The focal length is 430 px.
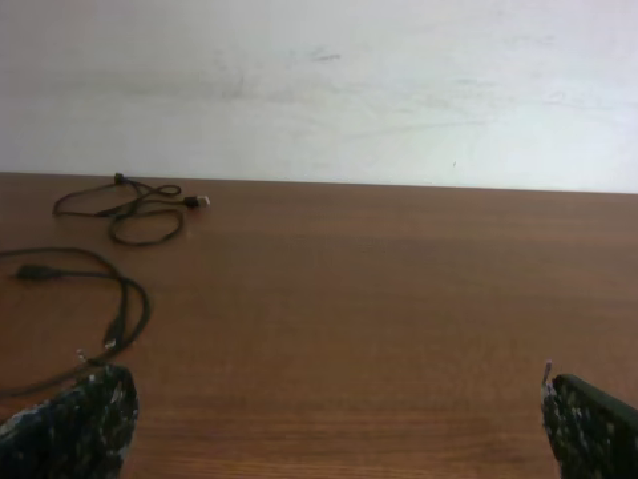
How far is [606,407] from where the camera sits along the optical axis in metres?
0.07

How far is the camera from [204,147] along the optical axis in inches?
24.52

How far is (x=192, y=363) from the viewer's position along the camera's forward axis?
328 millimetres

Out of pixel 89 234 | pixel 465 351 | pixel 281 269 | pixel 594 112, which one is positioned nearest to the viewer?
pixel 465 351

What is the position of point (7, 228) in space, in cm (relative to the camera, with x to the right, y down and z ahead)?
(-35.2, -1.3, 51.2)

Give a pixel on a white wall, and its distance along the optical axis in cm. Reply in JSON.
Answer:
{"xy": [457, 80], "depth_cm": 54.2}

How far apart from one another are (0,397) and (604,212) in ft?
2.14

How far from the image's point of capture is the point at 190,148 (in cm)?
62.6

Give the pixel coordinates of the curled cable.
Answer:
(136, 210)

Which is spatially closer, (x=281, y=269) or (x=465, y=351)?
(x=465, y=351)

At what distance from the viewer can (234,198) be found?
57.7 centimetres

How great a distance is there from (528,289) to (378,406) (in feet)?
0.68

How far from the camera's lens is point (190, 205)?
0.56m

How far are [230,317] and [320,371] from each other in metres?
0.10

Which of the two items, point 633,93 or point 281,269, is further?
point 633,93

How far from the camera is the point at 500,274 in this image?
1.386 feet

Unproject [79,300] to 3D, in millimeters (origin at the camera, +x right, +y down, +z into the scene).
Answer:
(-212, 54, 397)

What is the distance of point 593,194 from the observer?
587 mm

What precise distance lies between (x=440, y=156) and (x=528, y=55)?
16.4 cm
